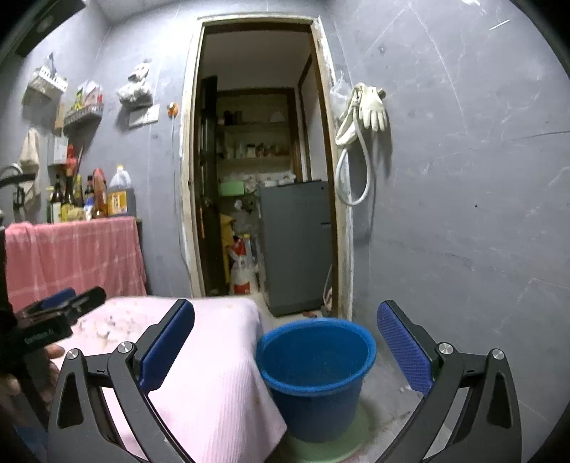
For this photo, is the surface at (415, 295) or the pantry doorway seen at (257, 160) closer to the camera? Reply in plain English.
Between the surface at (415, 295) and the pantry doorway seen at (257, 160), the one closer to the camera is the surface at (415, 295).

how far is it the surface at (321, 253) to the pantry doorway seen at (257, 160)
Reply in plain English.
The pantry doorway seen at (257, 160) lies at a distance from the surface at (321, 253) of about 128.0 cm.

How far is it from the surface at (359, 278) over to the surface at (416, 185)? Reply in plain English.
In the real scene, the surface at (359, 278) and the surface at (416, 185) are separated by 55.4 cm, point to point.

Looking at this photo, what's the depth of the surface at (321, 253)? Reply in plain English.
The camera is separated from the surface at (321, 253) by 138.3 cm.

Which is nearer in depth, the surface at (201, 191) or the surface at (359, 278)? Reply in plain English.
Measured from the camera, the closer of the surface at (201, 191) and the surface at (359, 278) is the surface at (359, 278).

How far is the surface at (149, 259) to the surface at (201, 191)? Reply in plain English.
The distance of the surface at (149, 259) from the surface at (201, 191) is about 92.4 cm.

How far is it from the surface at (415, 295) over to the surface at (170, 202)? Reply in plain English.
Taking depth into account, the surface at (415, 295) and the surface at (170, 202) are 105.4 cm apart.

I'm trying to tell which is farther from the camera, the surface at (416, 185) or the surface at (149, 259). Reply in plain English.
Of the surface at (416, 185) and the surface at (149, 259), the one with the larger depth is the surface at (149, 259).

